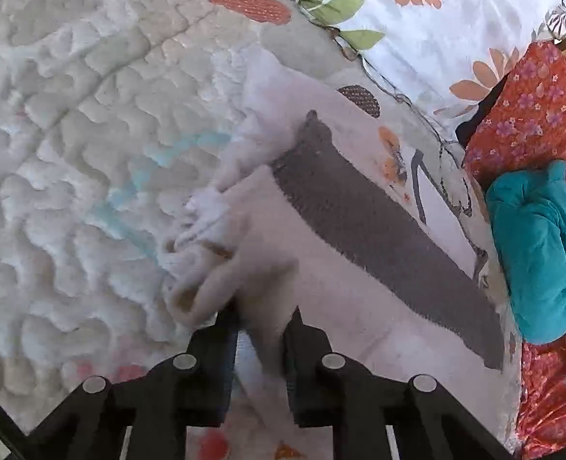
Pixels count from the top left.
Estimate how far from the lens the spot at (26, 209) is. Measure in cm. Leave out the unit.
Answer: 9.1
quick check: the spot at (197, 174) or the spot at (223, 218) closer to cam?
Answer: spot at (223, 218)
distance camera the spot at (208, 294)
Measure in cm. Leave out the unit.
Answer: 11.2
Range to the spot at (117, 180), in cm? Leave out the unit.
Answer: 12.3
